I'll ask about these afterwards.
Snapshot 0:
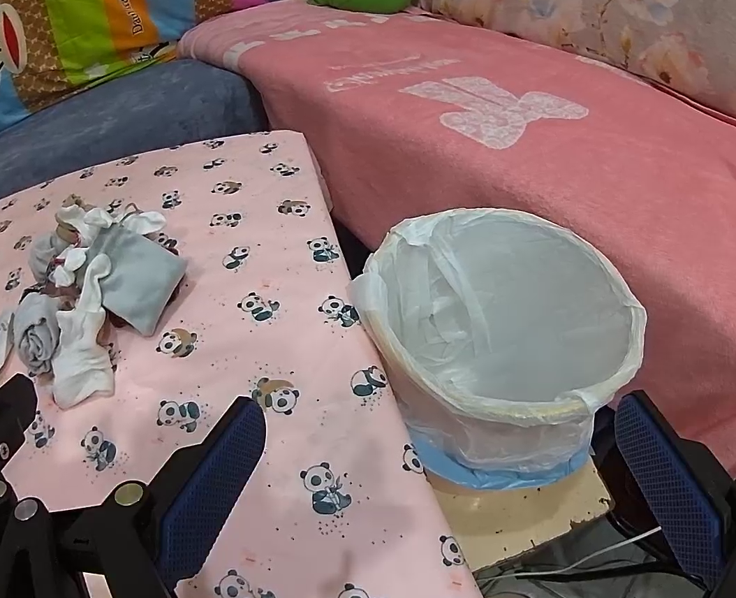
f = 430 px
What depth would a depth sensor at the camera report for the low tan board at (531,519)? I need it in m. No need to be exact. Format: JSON {"result_m": 0.44}
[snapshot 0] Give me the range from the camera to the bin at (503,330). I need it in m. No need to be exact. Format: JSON {"result_m": 0.52}
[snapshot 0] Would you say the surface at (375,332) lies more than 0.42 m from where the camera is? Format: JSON {"result": false}
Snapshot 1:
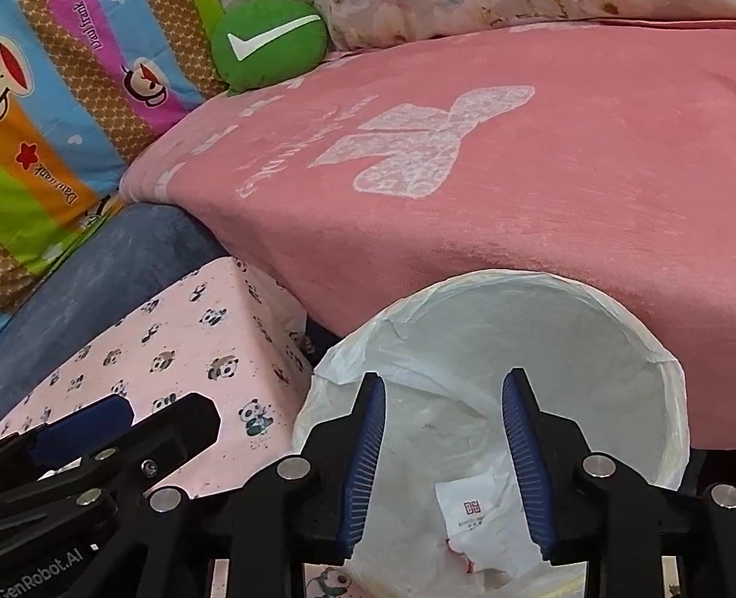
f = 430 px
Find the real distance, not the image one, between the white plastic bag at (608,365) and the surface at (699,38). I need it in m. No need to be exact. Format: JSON {"result_m": 0.61}
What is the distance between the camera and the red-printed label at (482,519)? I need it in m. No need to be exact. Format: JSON {"result_m": 0.39}
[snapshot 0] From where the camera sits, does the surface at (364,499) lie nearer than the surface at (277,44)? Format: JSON {"result": true}
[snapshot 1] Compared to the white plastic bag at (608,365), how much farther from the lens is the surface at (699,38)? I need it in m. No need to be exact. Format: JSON {"result_m": 0.17}
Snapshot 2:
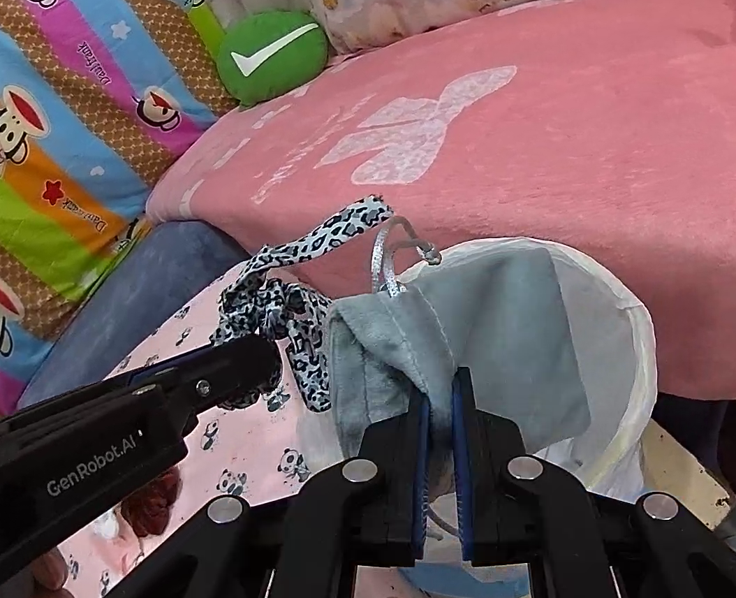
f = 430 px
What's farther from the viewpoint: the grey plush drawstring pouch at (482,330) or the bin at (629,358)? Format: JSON {"result": "bin"}
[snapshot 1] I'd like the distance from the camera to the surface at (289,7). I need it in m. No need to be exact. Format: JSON {"result_m": 1.05}
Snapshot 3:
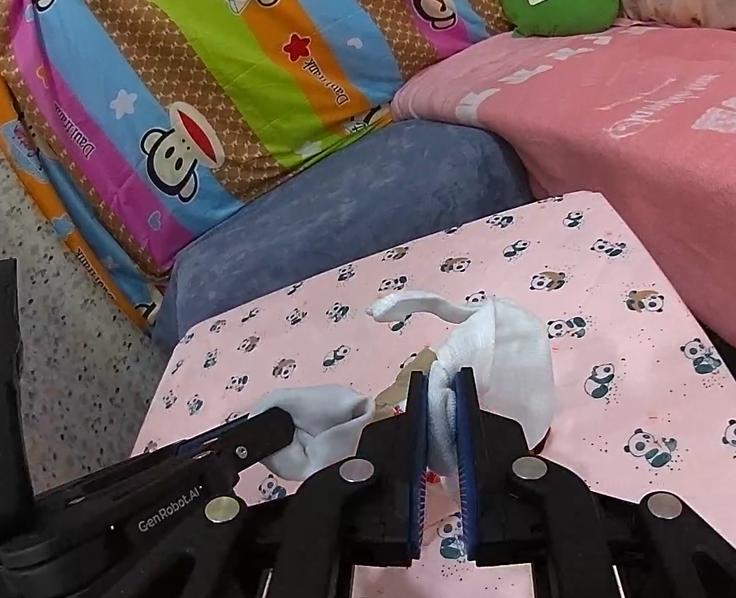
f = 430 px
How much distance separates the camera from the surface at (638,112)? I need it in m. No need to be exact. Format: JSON {"result_m": 0.47}
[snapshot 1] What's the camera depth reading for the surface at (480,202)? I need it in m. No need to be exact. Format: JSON {"result_m": 0.35}
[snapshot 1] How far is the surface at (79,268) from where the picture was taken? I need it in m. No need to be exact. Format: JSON {"result_m": 0.84}
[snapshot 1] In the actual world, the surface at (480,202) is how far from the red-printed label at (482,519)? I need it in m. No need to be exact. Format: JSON {"result_m": 0.31}
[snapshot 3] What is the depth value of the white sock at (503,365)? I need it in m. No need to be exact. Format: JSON {"result_m": 0.14}
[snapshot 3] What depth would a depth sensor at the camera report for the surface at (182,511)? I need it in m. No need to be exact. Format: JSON {"result_m": 0.10}
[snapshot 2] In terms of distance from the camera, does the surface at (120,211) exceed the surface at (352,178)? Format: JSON {"result": true}
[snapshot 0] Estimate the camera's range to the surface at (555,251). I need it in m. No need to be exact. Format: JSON {"result_m": 0.42}
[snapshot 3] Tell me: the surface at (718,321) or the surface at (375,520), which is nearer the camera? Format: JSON {"result": "surface at (375,520)"}
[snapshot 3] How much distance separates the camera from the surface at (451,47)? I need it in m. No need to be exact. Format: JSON {"result_m": 1.01}
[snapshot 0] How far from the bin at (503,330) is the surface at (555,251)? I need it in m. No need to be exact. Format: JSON {"result_m": 0.13}
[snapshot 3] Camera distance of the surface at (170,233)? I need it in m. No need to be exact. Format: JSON {"result_m": 0.95}
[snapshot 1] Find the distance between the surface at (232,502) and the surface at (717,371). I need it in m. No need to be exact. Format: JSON {"result_m": 0.31}
